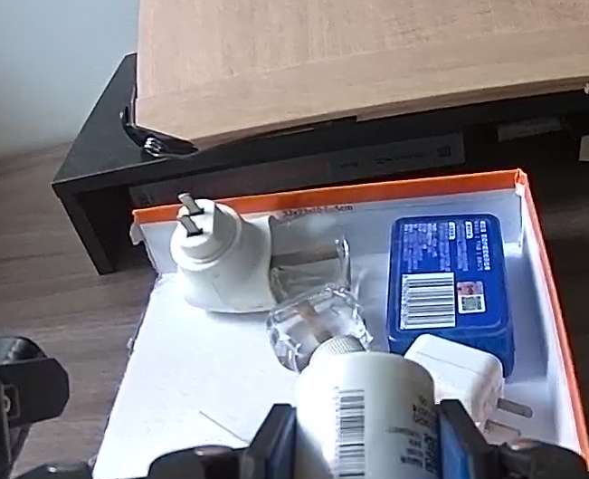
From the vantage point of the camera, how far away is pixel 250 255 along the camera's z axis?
34.4 cm

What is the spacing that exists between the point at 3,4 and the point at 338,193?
385mm

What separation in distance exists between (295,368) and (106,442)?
105mm

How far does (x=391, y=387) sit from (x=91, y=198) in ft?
1.072

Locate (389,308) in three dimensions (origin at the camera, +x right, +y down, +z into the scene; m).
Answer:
(0.044, 0.032, 0.308)

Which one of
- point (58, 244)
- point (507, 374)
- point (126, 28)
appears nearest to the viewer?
point (507, 374)

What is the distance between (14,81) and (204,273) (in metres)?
0.371

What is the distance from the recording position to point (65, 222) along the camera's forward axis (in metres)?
0.504

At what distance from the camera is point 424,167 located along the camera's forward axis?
44.5cm

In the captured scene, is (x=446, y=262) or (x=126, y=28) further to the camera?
(x=126, y=28)

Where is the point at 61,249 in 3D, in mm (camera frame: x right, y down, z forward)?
(-171, 7, 477)

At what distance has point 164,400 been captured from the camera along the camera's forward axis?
1.114 feet

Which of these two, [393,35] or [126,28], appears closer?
[393,35]

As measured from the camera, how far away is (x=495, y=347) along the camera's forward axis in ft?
0.930

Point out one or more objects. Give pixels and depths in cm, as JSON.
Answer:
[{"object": "barcode label", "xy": [353, 438], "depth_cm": 11.9}]

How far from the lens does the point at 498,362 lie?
0.262 meters

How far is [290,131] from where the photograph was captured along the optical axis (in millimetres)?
364

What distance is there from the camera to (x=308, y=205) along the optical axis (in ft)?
1.230
